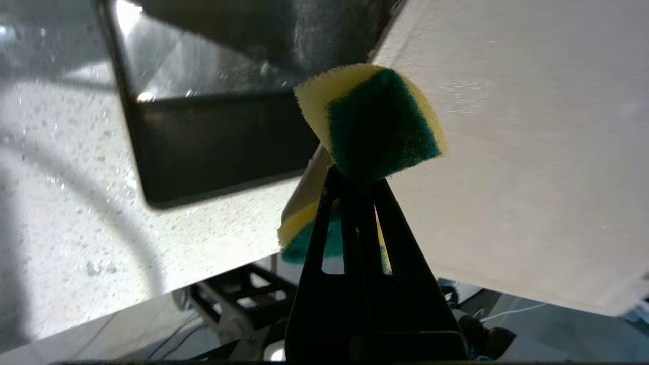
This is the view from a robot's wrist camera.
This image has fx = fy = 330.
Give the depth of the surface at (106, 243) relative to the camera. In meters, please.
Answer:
0.265 m
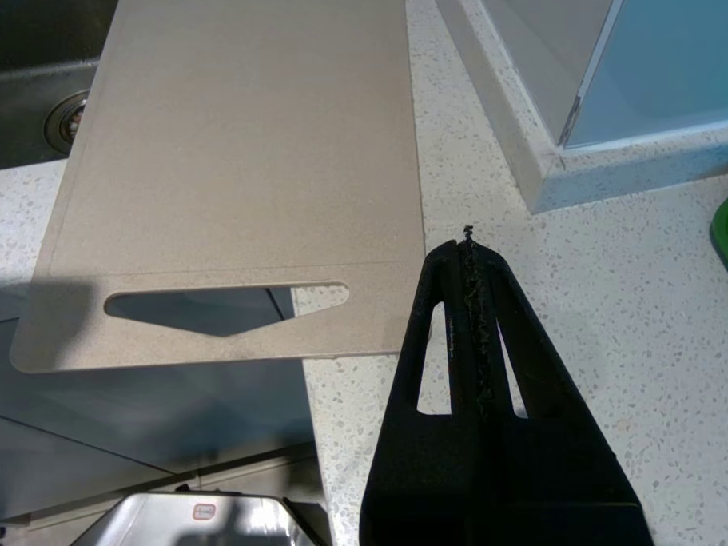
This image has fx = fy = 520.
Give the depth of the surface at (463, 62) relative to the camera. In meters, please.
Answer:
0.418 m
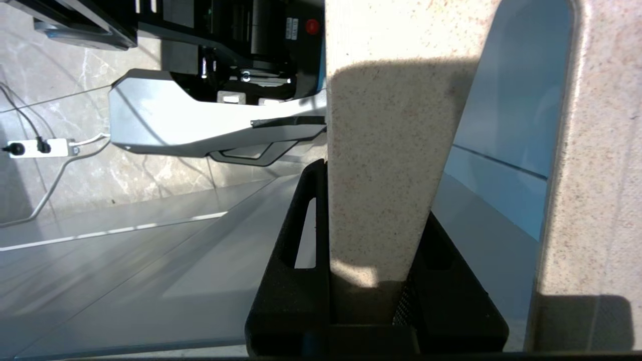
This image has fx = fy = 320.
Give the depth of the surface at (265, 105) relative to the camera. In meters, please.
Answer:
0.694 m
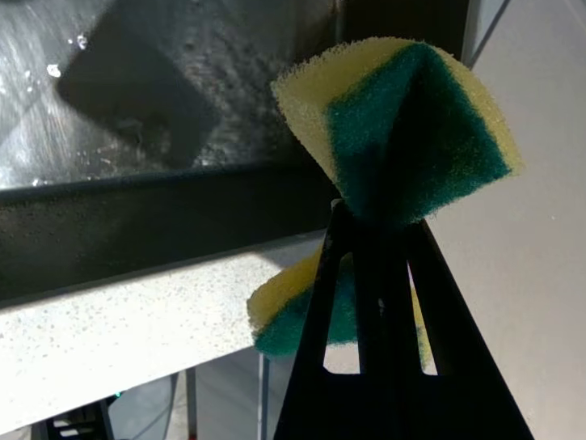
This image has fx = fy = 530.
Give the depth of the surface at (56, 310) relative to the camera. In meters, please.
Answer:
0.387 m
